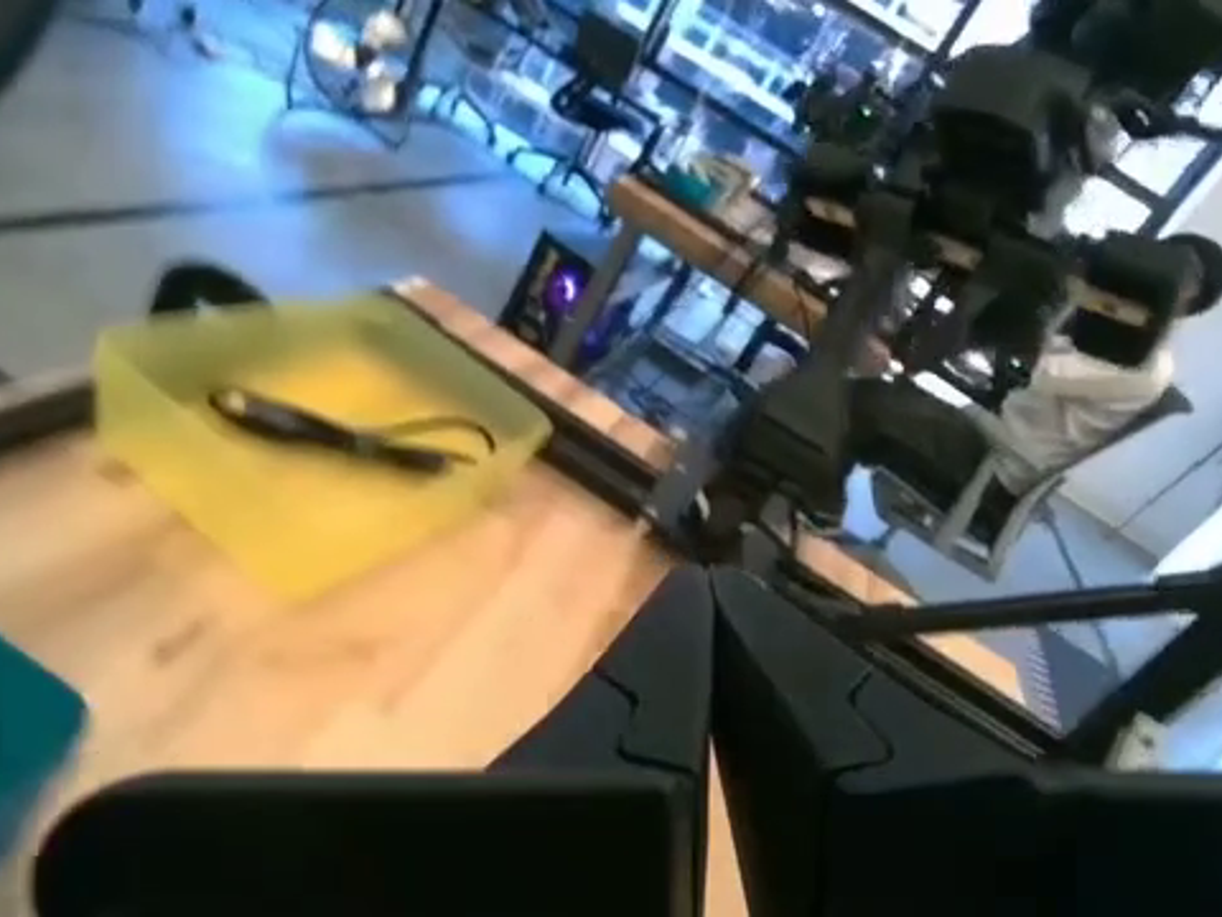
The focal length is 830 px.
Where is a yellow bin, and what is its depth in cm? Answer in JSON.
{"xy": [268, 505], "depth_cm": 43.8}
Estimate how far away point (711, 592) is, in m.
0.10
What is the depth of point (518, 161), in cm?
496.4
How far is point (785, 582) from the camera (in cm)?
72.8
